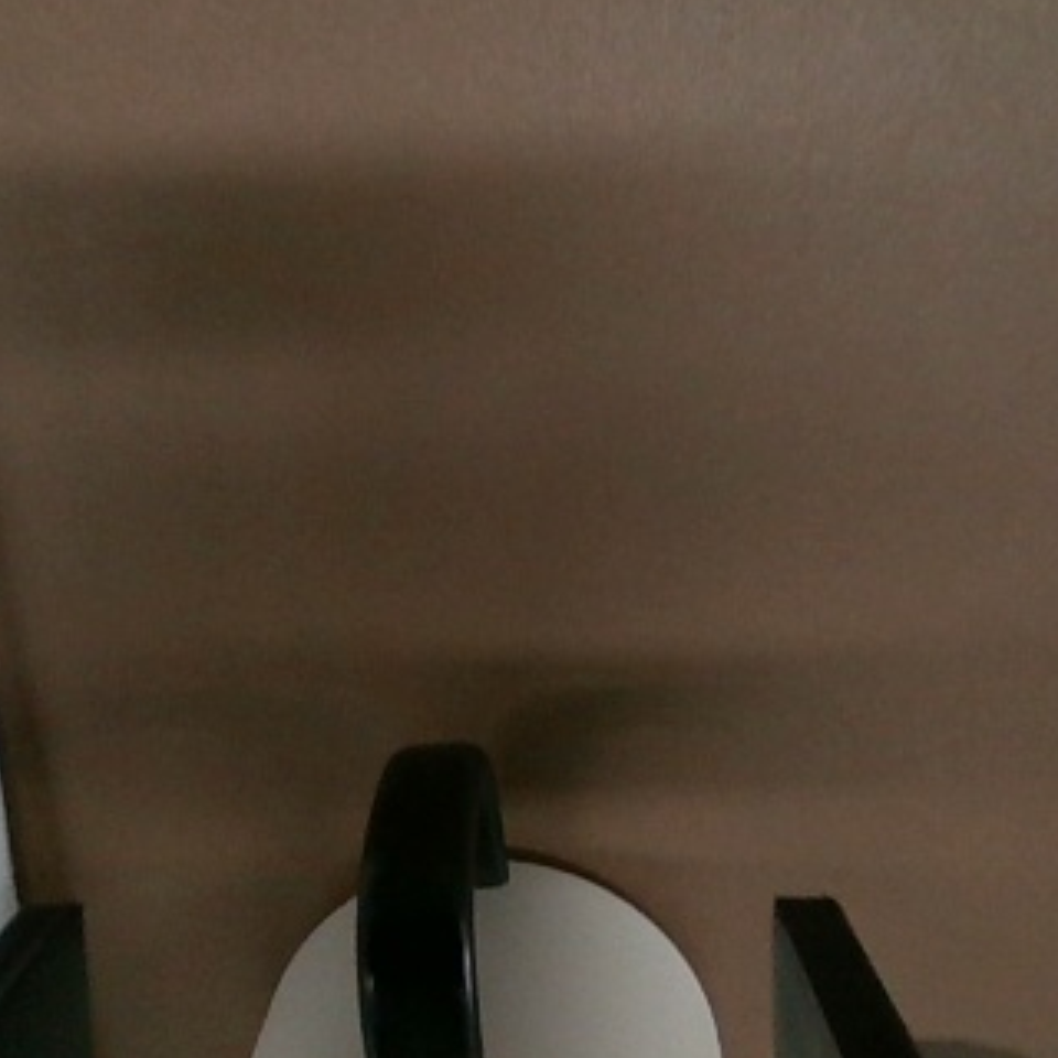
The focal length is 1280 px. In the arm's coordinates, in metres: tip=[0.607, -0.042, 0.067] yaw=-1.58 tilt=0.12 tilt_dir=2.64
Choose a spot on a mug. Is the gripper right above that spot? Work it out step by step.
Mug: pixel (557, 1056)
Where the gripper would land: (438, 888)
Error right in the image ≈ 0.016 m
Error up in the image ≈ -0.035 m
Image right, in the arm's axes = (cos(yaw), sin(yaw)) = (cos(-1.58), sin(-1.58)) = (-0.009, -1.000)
Image up, in the arm's axes = (-sin(yaw), cos(yaw)) = (1.000, -0.009)
Move = error right × image right + error up × image up = 0.016 × (-0.009, -1.000) + (-0.035) × (1.000, -0.009) = (-0.035, -0.016) m
New position = tip + move = (0.607, -0.042) + (-0.035, -0.016) = (0.572, -0.058) m
Distance to move = √((-0.035)² + (-0.016)²) = 0.038 m
Lined up (within 0.02 m)? 0.038 ≥ 0.02, so no
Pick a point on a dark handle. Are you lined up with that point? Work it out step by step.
Dark handle: pixel (428, 927)
Where the gripper would land: (438, 888)
Error right in the image ≈ -0.001 m
Error up in the image ≈ -0.003 m
Image right, in the arm's axes = (cos(yaw), sin(yaw)) = (cos(-1.58), sin(-1.58)) = (-0.009, -1.000)
Image up, in the arm's axes = (-sin(yaw), cos(yaw)) = (1.000, -0.009)
Move = error right × image right + error up × image up = -0.001 × (-0.009, -1.000) + (-0.003) × (1.000, -0.009) = (-0.003, 0.001) m
New position = tip + move = (0.607, -0.042) + (-0.003, 0.001) = (0.604, -0.041) m
Distance to move = √((-0.003)² + 0.001²) = 0.003 m
Lined up (within 0.02 m)? 0.003 < 0.02, so yes
